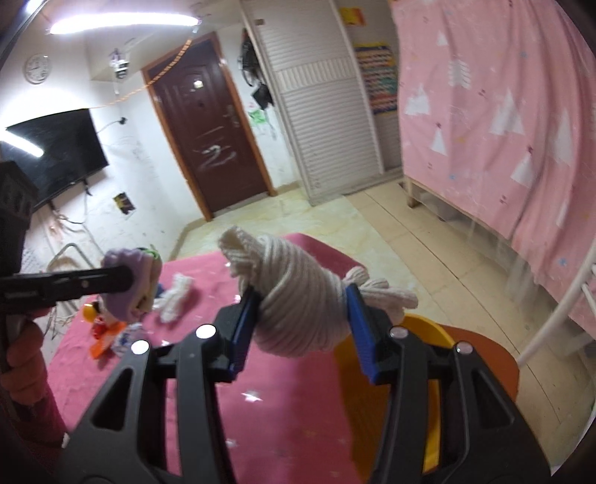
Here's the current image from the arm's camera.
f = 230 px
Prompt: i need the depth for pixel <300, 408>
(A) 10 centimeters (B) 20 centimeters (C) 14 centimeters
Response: (C)

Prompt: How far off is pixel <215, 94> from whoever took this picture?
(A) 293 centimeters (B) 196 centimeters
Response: (B)

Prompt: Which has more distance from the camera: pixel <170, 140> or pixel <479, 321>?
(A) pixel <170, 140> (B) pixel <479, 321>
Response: (A)

